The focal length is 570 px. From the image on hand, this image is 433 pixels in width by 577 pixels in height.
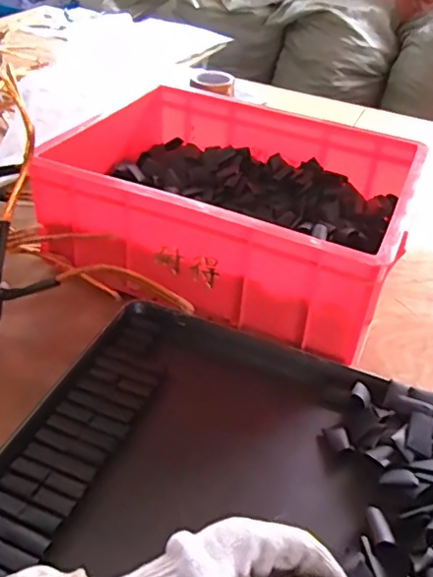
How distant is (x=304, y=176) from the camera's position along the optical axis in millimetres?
726

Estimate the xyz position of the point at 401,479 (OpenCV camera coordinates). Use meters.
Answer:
(0.150, 0.152, 0.482)

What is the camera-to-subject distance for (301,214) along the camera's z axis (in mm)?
693

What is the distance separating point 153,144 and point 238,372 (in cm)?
38.7

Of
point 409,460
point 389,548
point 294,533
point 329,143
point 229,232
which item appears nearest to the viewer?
point 294,533

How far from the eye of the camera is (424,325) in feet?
2.179

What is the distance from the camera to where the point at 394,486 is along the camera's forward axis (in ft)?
1.572

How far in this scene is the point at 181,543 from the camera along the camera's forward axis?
370 mm

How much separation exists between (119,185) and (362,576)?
39.5cm

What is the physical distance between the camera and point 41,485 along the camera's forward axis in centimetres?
47.5

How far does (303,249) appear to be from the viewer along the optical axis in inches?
20.42

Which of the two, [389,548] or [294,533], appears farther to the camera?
[389,548]

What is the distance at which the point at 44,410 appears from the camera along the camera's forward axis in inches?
20.59

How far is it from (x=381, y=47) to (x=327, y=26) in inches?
9.68

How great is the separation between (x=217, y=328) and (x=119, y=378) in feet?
0.418

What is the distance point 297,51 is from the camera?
7.692 feet

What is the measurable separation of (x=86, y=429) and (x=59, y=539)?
3.66 inches

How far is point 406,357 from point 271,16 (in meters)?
2.016

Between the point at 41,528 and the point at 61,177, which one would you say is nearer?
the point at 41,528

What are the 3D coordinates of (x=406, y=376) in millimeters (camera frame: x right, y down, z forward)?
(196, 88, 594)

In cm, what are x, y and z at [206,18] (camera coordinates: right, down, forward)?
(-4.6, -117.1, 231.9)

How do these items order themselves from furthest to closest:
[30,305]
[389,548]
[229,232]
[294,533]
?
[30,305]
[229,232]
[389,548]
[294,533]

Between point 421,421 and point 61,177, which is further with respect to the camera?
point 61,177
